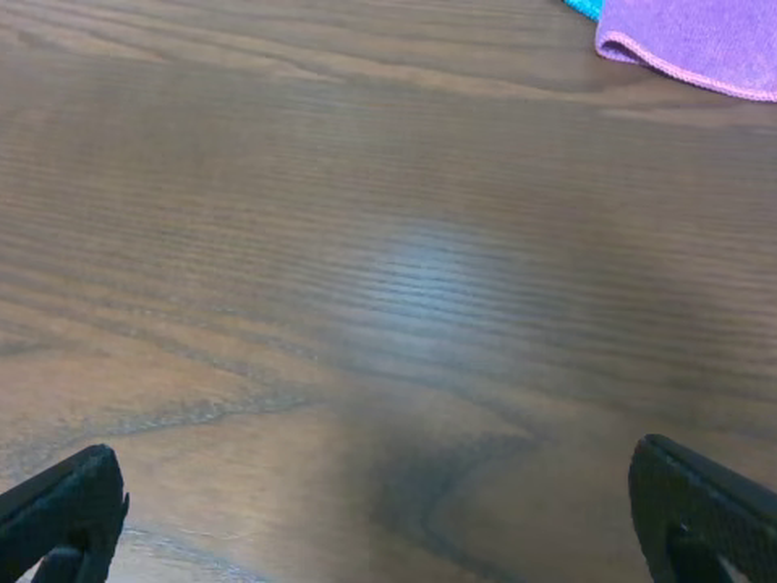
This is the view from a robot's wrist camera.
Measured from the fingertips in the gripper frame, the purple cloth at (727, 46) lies 0.193 m right, 0.074 m up and 0.238 m forward.
